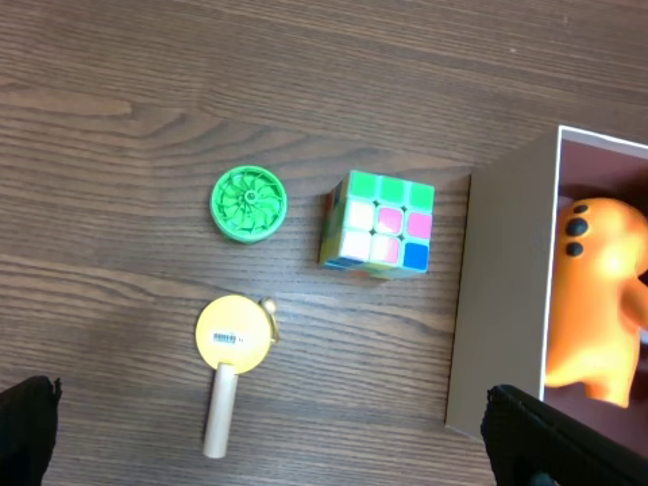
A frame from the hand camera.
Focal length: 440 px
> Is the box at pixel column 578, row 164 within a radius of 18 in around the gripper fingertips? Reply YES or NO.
YES
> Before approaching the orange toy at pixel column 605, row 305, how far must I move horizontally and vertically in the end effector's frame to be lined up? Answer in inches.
8.2 in to the right, 3.2 in down
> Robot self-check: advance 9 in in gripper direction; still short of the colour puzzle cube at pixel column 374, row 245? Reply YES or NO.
NO
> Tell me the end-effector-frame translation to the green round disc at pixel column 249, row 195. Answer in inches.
0.6 in to the left, 1.1 in down, 8.2 in forward
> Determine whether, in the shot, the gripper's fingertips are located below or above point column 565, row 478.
above
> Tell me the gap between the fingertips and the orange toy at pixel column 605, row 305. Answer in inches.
10.7 in
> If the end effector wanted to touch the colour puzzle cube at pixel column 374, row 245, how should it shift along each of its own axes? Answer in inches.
2.4 in to the right, 1.8 in down, 6.6 in forward
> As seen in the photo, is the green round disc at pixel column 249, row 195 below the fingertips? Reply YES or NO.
NO
